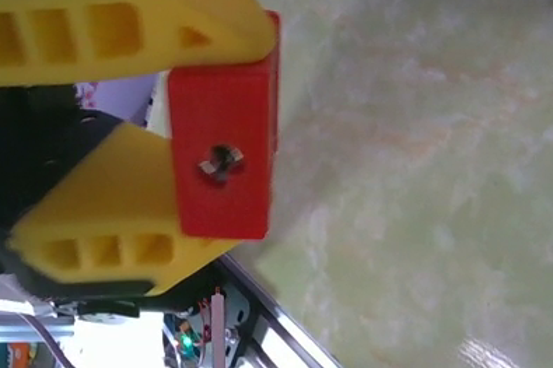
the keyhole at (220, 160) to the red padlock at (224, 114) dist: 11 millimetres
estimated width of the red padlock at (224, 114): 21 millimetres
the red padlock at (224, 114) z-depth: 105 millimetres
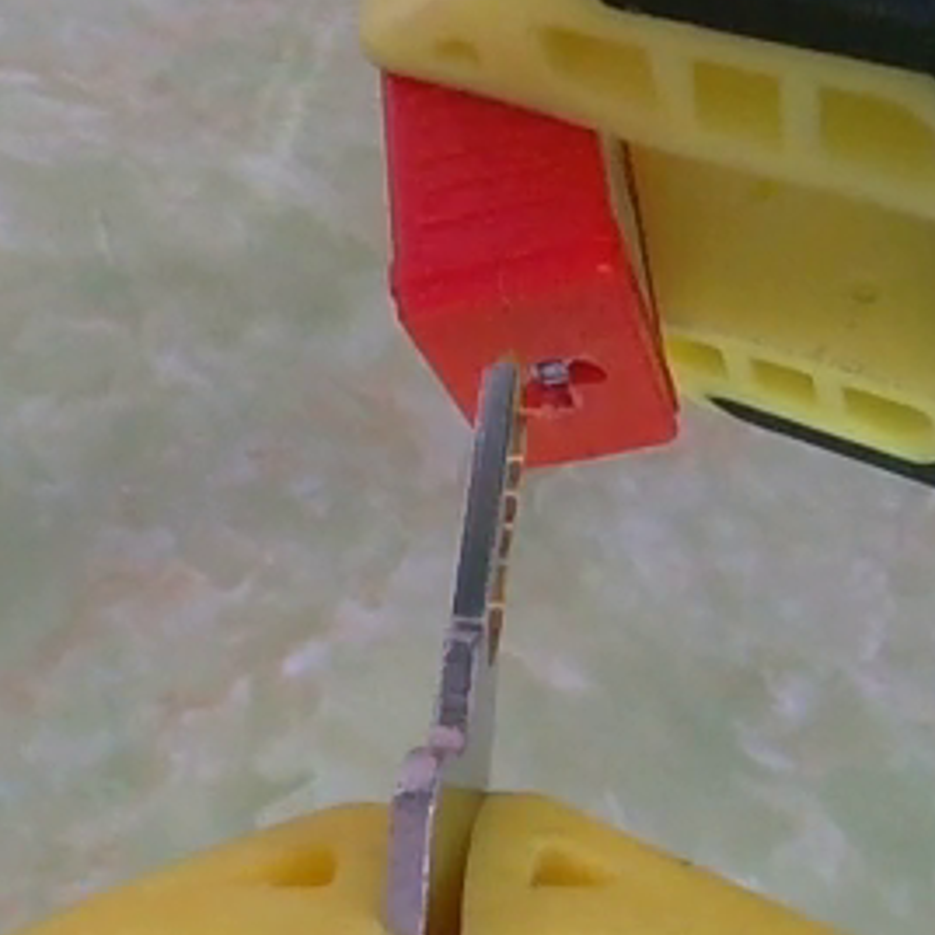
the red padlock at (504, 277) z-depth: 119 millimetres
